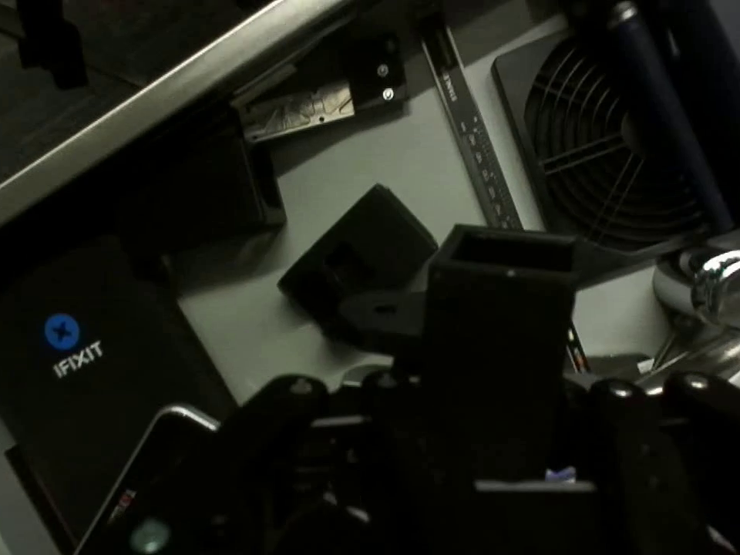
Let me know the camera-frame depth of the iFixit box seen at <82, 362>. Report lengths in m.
0.327m
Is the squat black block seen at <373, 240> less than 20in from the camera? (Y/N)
Y
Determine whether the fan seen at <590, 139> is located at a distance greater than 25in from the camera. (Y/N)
N
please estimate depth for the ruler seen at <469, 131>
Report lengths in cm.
31.6cm
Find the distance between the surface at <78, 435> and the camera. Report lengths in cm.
33.4cm
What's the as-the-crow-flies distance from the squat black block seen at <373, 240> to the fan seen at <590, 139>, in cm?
12.5cm
